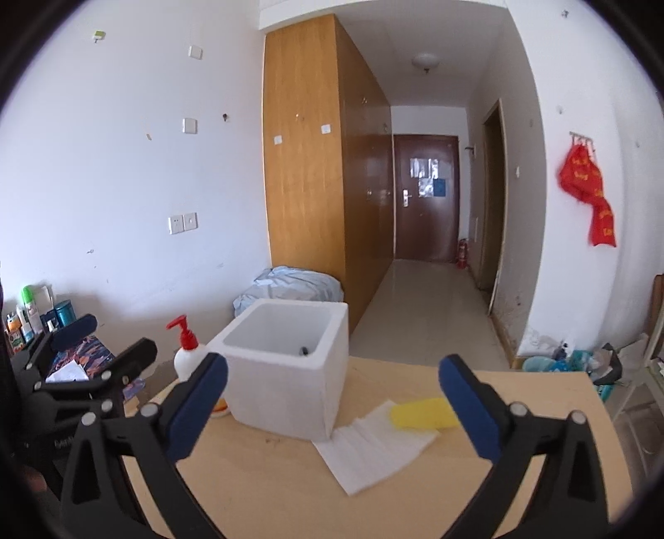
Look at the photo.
<question>Depth estimate for the white cloth near (373, 447), please. [m]</question>
<answer>0.3 m</answer>
<question>Estimate the camera's range to the point at (278, 197). [m]</question>
<answer>1.7 m</answer>
<question>Of the point at (201, 415) and the point at (395, 153), which has the smaller depth?</question>
<answer>The point at (201, 415)</answer>
<question>Figure out the depth difference between the point at (455, 107) and the closer point at (434, 425)
[m]</question>
<answer>2.5 m</answer>
<question>How far away from the viewer does the point at (309, 120) sit? [m]</question>
<answer>1.4 m</answer>
<question>Tell me the distance from the camera to the point at (205, 251). [m]</question>
<answer>1.3 m</answer>
